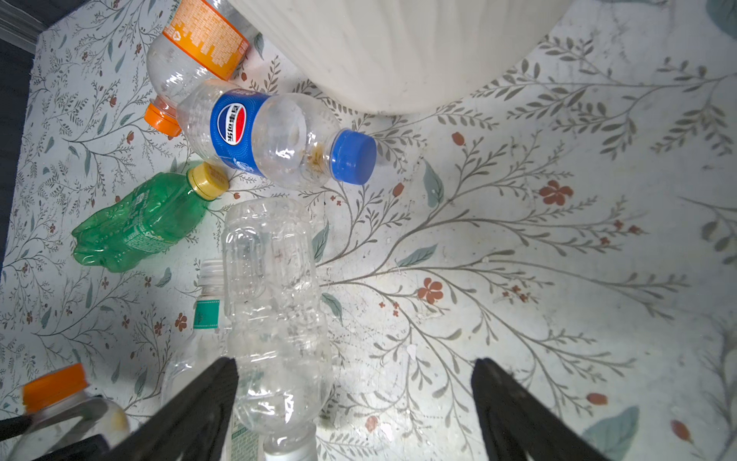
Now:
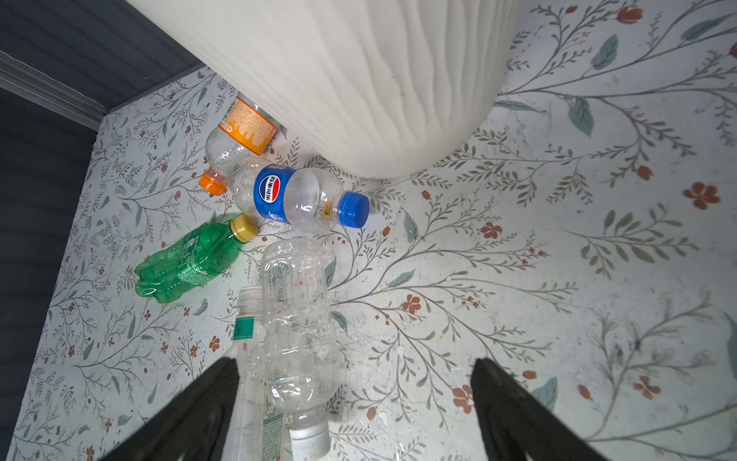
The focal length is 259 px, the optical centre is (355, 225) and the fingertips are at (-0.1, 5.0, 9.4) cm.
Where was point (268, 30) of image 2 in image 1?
out of view
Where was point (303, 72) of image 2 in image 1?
out of view
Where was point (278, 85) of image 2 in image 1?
out of view
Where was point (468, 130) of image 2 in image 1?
[530, 40]
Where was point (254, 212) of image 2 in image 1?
[216, 159]
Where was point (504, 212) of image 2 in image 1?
[579, 166]
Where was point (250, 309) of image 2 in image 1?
[214, 290]
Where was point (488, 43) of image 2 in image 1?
out of view
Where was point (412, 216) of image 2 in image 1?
[435, 170]
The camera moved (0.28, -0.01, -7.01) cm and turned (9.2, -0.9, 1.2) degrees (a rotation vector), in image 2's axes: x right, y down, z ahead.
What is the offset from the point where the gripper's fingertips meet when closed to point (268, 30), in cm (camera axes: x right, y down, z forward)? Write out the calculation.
Same point in image 1: out of view, so can't triangulate
Depth: about 10.8 cm
Right of the camera: about -3.6 cm
Down from the camera: about -7.6 cm
Offset = (right, down, depth) - fingertips = (-3.6, -7.6, 10.8) - (-0.1, 5.0, 9.4) = (-3.5, -12.6, 1.4) cm
Is that point where the fingertips would close? no
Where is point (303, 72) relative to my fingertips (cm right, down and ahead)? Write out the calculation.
Same point in image 1: out of view, so can't triangulate
Depth: about 13.0 cm
Right of the camera: about -2.6 cm
Down from the camera: about -7.2 cm
Offset = (right, down, depth) - fingertips = (-2.6, -7.2, 13.0) - (-0.1, 5.0, 9.4) = (-2.5, -12.2, 3.6) cm
Is that point where the fingertips would close? no
